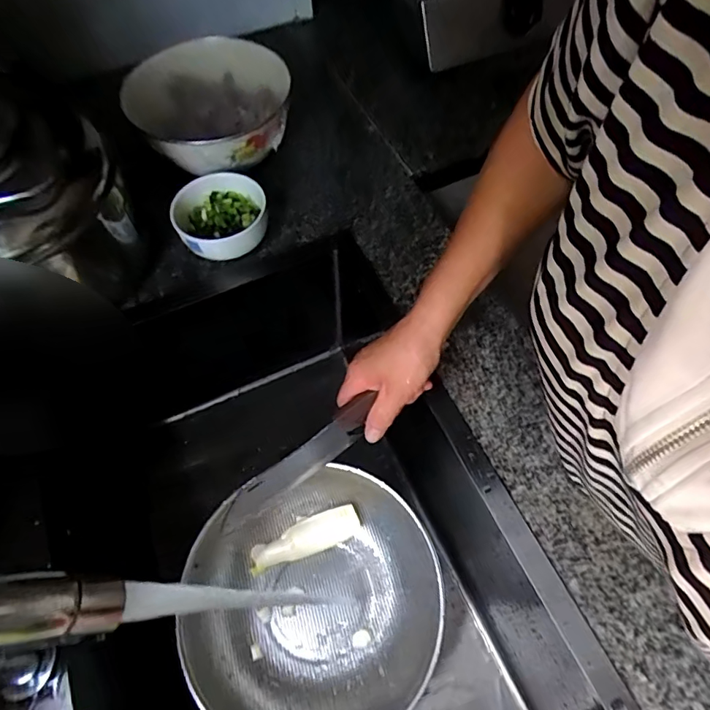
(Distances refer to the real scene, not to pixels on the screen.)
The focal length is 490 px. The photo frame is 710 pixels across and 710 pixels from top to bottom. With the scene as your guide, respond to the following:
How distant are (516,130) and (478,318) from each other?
0.205 meters

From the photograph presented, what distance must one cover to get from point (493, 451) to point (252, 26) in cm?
74.4

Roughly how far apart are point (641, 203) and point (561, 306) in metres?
0.066

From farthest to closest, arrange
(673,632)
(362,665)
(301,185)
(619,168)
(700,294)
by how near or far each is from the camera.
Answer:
(301,185) → (362,665) → (673,632) → (619,168) → (700,294)

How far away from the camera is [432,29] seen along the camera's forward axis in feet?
2.097

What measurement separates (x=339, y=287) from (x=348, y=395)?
22.6 cm

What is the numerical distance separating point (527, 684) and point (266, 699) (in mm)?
287

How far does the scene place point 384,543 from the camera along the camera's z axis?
596mm

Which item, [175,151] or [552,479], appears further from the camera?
[175,151]

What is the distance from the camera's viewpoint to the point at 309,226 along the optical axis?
59.5cm

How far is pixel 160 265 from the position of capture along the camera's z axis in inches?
22.24

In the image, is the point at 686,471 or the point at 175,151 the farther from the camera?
the point at 175,151

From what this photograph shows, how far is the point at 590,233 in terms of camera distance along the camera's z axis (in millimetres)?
243

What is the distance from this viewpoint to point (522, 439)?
0.458 metres

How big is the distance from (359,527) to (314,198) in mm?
415

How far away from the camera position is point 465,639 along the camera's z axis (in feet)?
1.836

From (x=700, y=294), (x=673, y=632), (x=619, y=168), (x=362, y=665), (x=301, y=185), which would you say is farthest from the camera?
(x=301, y=185)

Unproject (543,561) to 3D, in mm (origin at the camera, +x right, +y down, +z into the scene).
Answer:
(158, 174, 410)

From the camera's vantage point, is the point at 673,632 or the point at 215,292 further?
the point at 215,292

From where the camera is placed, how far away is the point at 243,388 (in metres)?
0.704

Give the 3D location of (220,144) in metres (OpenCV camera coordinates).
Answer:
(-0.151, -0.237, 0.548)

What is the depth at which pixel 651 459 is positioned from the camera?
8.61 inches

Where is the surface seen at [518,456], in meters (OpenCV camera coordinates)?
(0.151, 0.094, 0.451)
